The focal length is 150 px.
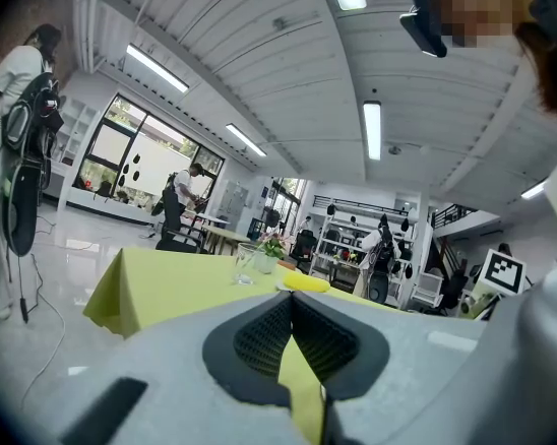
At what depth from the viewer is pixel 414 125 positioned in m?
1.50

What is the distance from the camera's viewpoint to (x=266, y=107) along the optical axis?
232.9cm

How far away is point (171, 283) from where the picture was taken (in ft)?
0.87

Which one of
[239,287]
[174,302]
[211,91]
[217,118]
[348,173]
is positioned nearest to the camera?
[174,302]

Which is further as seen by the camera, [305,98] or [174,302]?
[305,98]

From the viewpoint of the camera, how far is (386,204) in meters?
4.24

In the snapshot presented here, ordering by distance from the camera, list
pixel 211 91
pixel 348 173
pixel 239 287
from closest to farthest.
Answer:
1. pixel 239 287
2. pixel 211 91
3. pixel 348 173

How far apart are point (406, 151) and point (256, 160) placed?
4063 mm

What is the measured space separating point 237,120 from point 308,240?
3260 millimetres

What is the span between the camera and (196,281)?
0.32m

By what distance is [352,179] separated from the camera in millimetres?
3734

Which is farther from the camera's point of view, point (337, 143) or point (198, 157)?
point (198, 157)

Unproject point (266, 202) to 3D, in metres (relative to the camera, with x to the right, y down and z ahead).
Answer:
(-0.384, -0.643, 4.947)

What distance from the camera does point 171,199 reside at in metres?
1.46

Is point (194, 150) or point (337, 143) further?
point (194, 150)

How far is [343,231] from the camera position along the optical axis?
3291 millimetres

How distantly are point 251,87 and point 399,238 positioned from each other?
12.521 feet

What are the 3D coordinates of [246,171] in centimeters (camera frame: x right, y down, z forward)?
(-105.5, -166.4, 481.4)

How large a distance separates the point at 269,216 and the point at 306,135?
2.72 metres

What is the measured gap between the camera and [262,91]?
78.20 inches

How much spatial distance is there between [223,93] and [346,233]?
143.28 inches

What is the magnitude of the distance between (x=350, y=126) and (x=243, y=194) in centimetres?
358.1

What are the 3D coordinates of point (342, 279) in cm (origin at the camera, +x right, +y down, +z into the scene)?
(116.8, 108.4, 262.7)
